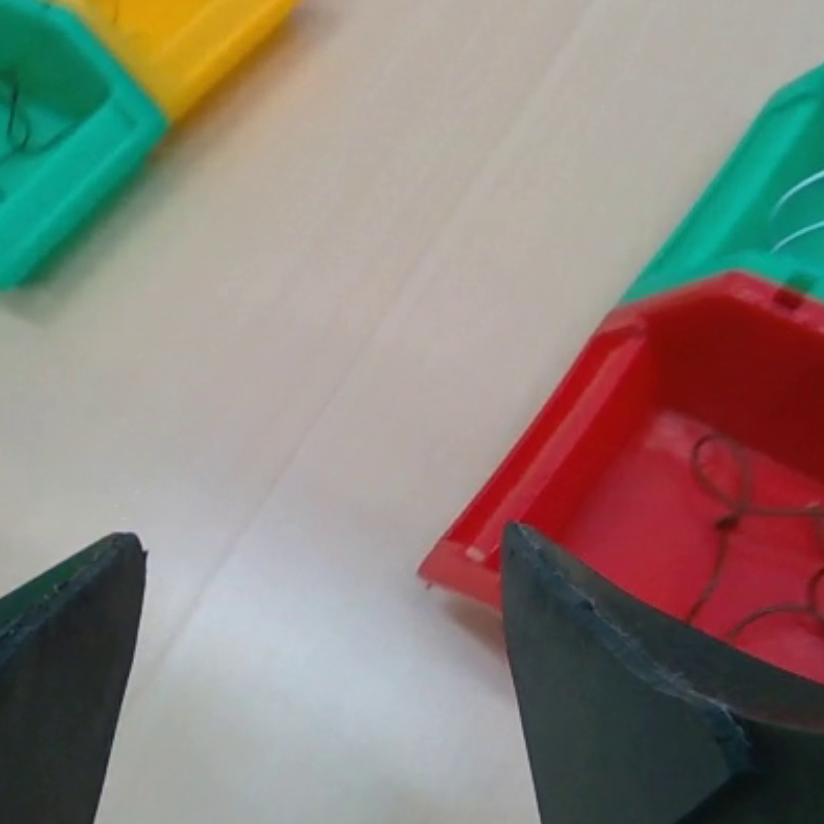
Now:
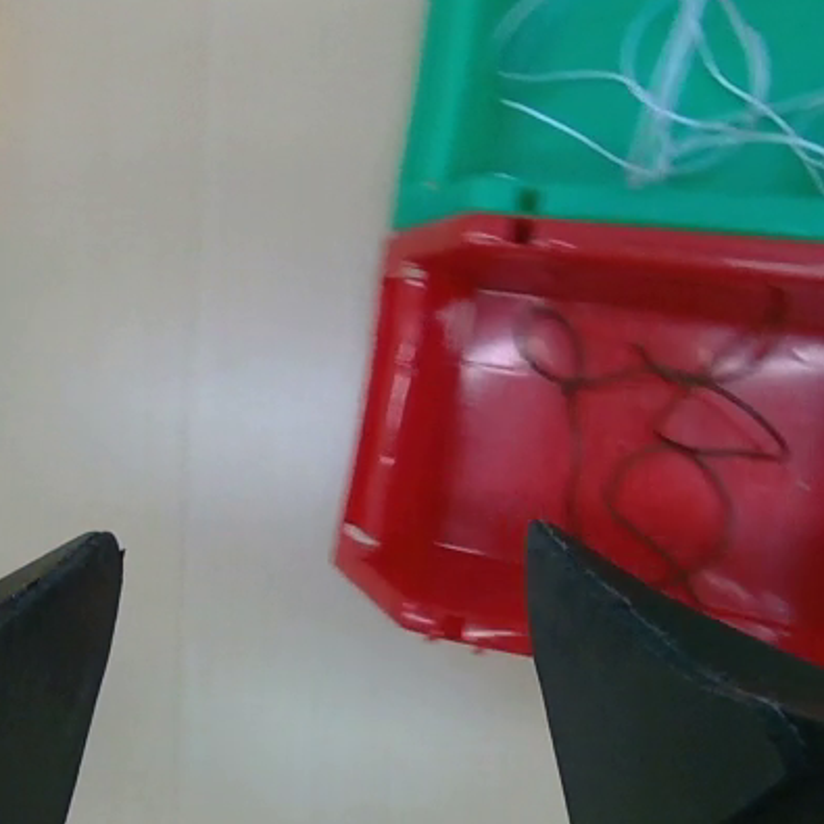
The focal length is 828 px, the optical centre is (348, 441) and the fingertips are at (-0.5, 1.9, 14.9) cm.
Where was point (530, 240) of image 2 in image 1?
[796, 311]
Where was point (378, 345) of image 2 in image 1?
[559, 392]
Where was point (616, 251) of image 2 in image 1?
out of view
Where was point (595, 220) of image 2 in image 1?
out of view
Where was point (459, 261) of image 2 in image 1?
[694, 328]
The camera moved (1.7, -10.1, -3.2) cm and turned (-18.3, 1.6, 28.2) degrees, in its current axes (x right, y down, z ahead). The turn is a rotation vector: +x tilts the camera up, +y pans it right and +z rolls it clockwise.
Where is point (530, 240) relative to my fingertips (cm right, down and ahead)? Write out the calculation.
Match in image 1: (796, 311)
Lens distortion: small
Corrected for the turn = (796, 311) rotated by (18.3, -1.6, -28.2) degrees = (634, -202)
Disparity in y = -202 − 240 = -442 px
Pixels from centre = -202 − 441 = -643 px
Depth = (focal length × move down − pixels from centre × move ahead) / disparity = (828 × (-10.1) − (-643) × (-3.2)) / (-442) = (-8362.8 − 2057.6) / (-442) = -10420.4 / (-442) = 23.6 cm
Right of the camera = (x − centre x) × depth / focal length = (530 − 348) × 23.6 / 828 = 5.2 cm
Down from the camera = (y − centre y) × depth / focal length = (240 − 441) × 23.6 / 828 = -5.7 cm
Offset = (right, down, depth) − fingertips = (5.2, -5.7, 23.6) − (-0.5, 1.9, 14.9) = (5.7, -7.6, 8.7) cm
Is that point where the fingertips would close? no
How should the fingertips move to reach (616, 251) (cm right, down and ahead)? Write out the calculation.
Match in image 1: out of view, so can't triangulate
Estimated depth ≈ 22.6 cm
Right of the camera = (x − centre x) × depth / focal length = (616 − 348) × 22.6 / 828 = 7.3 cm
Down from the camera = (y − centre y) × depth / focal length = (251 − 441) × 22.6 / 828 = -5.2 cm
Offset = (right, down, depth) − fingertips = (7.3, -5.2, 22.6) − (-0.5, 1.9, 14.9) = (7.8, -7.1, 7.7) cm
Is that point where the fingertips would close? no
